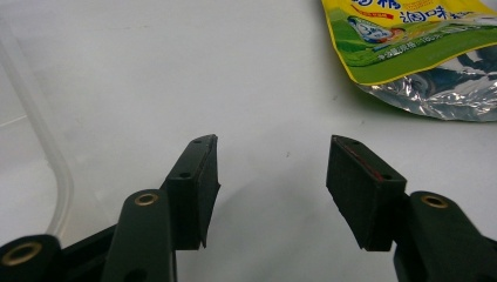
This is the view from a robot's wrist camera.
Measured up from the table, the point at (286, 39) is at 0cm.
